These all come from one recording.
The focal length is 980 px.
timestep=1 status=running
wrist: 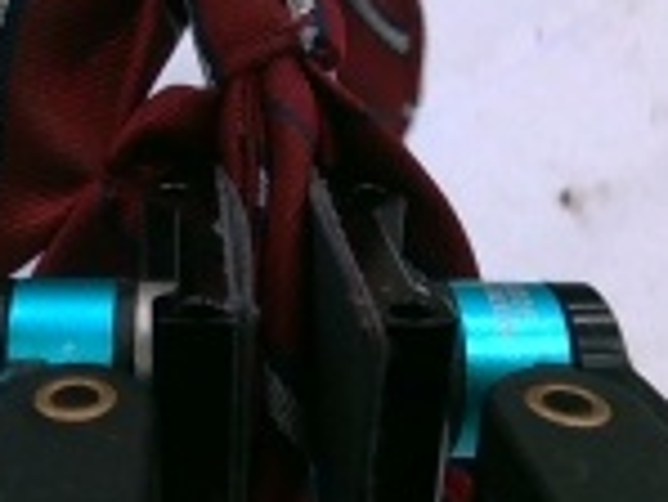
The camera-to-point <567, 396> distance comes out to 8 cm.
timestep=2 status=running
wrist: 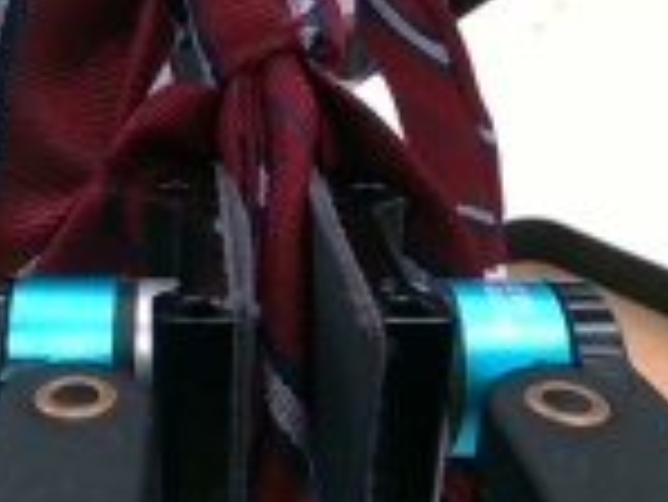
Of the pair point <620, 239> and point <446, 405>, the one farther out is point <620, 239>.
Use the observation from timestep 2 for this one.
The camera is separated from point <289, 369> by 9 cm.
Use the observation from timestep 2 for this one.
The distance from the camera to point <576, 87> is 50 cm.
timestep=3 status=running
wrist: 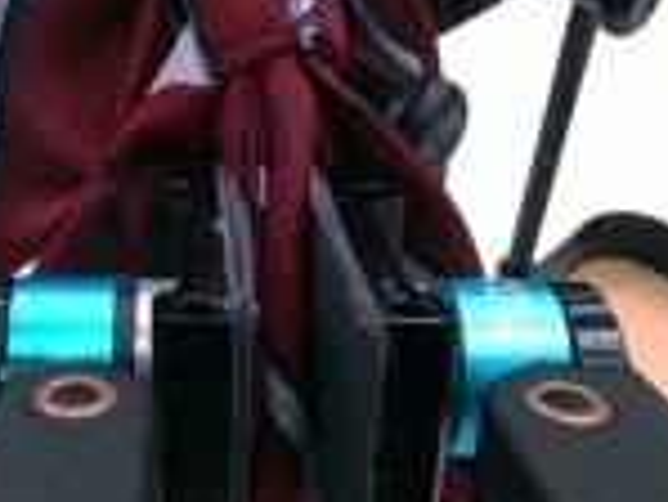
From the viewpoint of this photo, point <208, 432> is 8 cm away.
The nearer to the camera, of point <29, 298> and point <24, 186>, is point <29, 298>.
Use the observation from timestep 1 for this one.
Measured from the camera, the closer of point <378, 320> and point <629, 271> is point <378, 320>.
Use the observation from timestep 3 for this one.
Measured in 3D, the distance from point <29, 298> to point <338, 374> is 3 cm.
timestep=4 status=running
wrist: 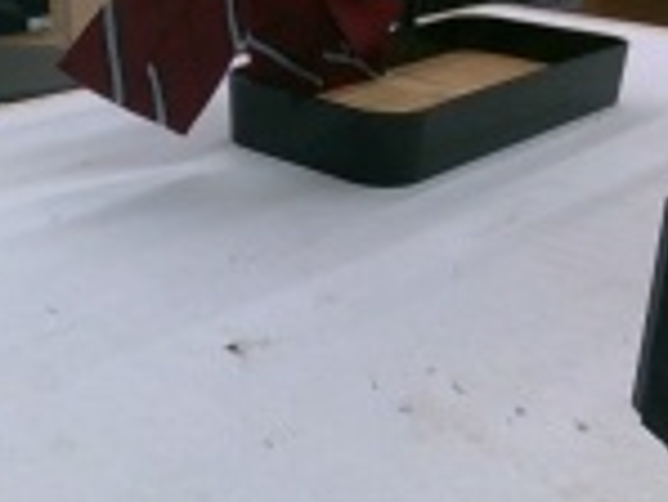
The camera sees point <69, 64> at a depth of 36 cm.
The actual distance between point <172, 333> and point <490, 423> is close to 9 cm.
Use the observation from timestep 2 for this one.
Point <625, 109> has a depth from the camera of 49 cm.
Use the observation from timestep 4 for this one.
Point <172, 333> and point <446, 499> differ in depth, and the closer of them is point <446, 499>.
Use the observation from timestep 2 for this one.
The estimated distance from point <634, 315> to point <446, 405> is 30 cm.
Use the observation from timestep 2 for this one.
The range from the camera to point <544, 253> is 39 cm.
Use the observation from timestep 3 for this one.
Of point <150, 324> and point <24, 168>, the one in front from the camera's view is point <150, 324>.
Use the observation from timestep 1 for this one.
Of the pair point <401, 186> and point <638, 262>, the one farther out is point <638, 262>.
